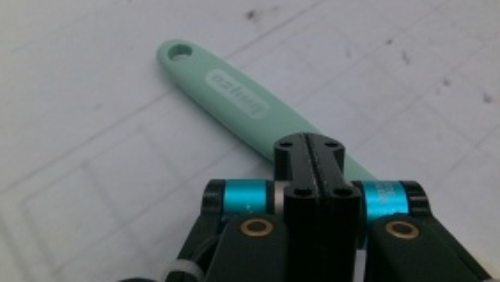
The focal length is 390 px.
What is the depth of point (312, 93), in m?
0.13
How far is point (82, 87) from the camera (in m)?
0.13
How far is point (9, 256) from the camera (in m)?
0.10
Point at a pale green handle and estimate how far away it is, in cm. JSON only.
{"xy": [243, 105], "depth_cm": 12.2}
